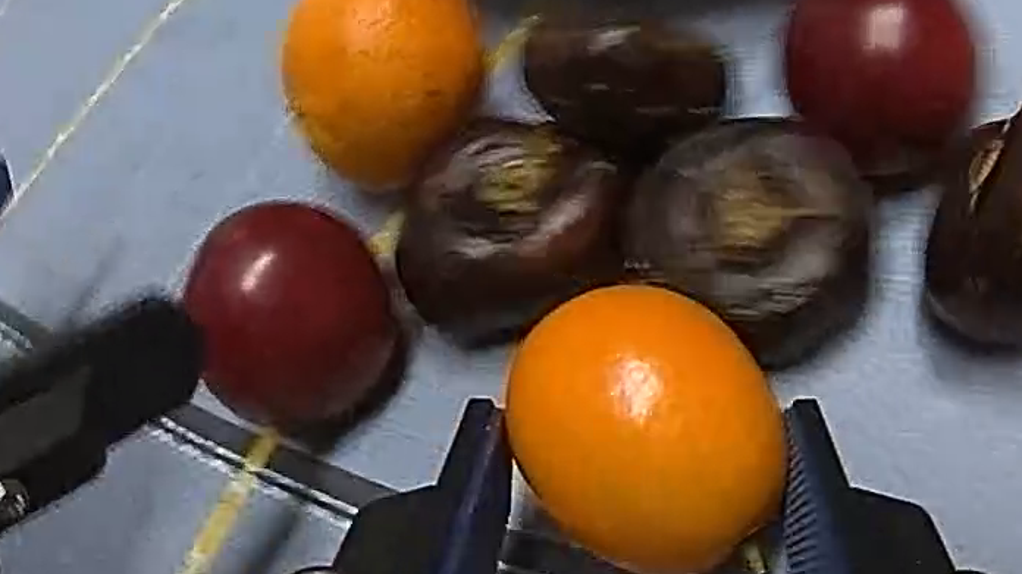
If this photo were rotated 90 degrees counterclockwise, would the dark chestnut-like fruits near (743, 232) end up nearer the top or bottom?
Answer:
Top.
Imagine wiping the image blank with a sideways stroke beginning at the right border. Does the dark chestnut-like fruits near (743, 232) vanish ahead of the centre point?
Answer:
Yes.
